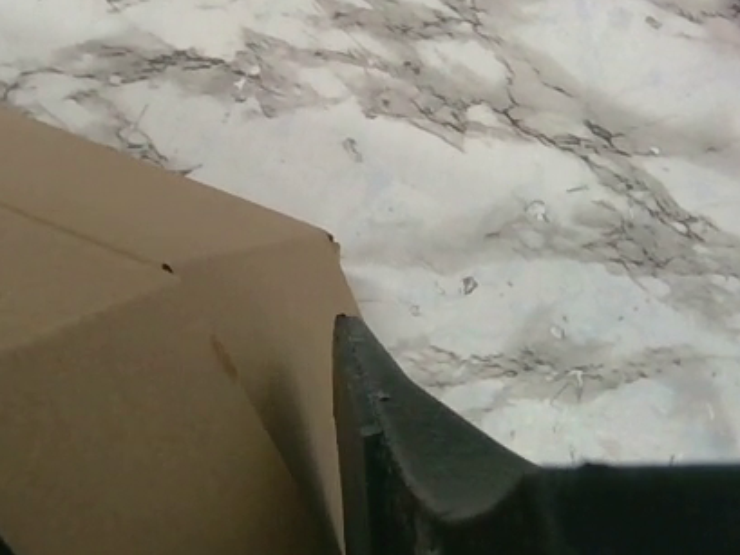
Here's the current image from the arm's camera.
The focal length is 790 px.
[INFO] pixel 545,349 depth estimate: 34 cm
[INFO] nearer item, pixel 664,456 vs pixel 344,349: Pixel 344,349
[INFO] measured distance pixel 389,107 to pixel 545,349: 13 cm
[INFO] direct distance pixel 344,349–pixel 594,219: 25 cm
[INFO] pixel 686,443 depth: 33 cm
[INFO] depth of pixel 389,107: 36 cm
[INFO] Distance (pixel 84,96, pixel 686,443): 30 cm
